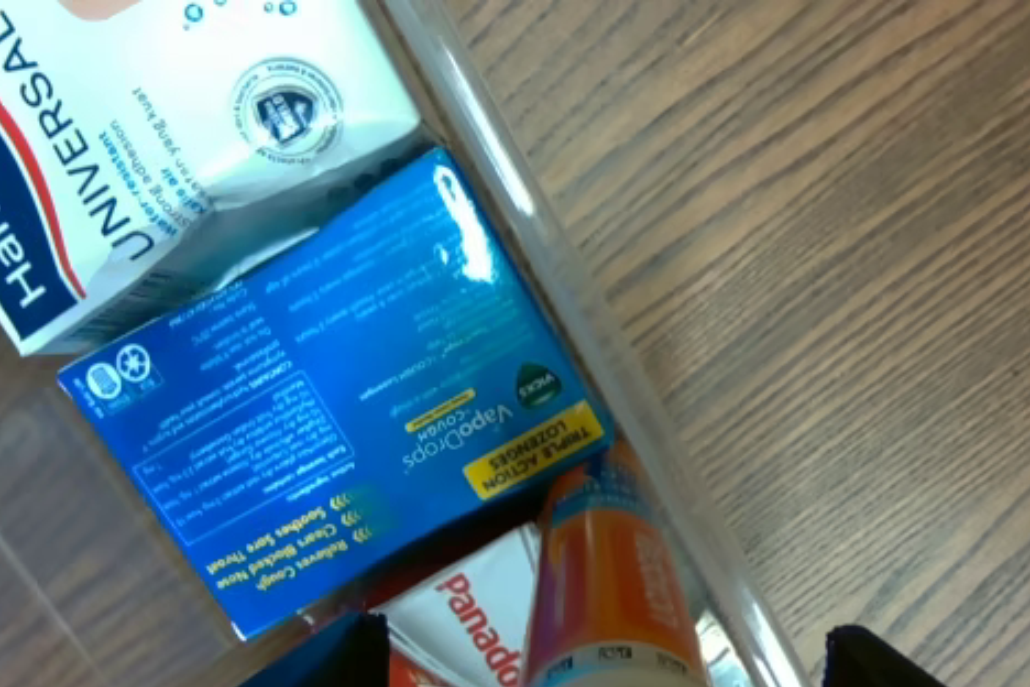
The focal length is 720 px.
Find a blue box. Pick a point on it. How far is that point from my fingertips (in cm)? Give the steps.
Where the fingertips would meet: pixel (596, 651), depth ≈ 9.5 cm
Blue box: pixel (348, 397), depth ≈ 17.2 cm
Forward = object depth - fingertip depth = 17.2 - 9.5 = 7.7 cm
Right of the fingertips ≈ -6.0 cm
Down from the fingertips ≈ -3.4 cm
Total distance = √(forward² + right² + down²) = √(7.7² + (-6.0)² + (-3.4)²) = 10.3 cm
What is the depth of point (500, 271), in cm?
16.8
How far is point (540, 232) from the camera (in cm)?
20.3
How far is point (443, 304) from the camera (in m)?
0.17
